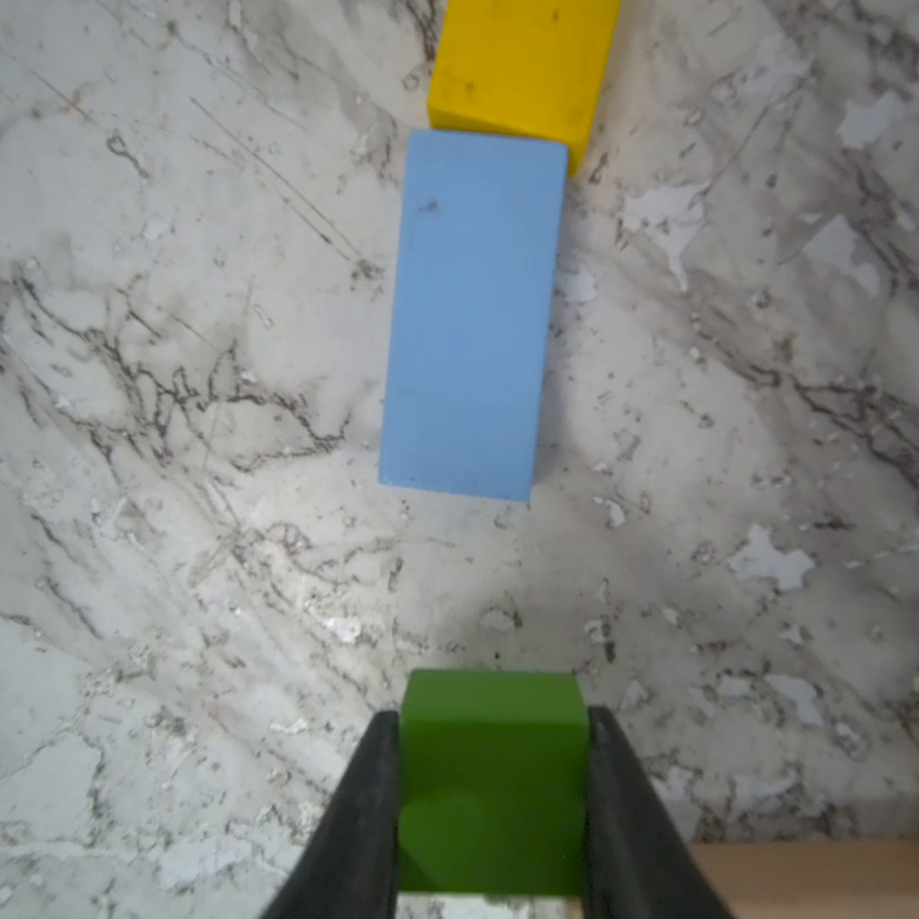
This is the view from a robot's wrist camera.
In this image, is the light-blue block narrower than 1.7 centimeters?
No

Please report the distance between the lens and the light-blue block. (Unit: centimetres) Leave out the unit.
9.5

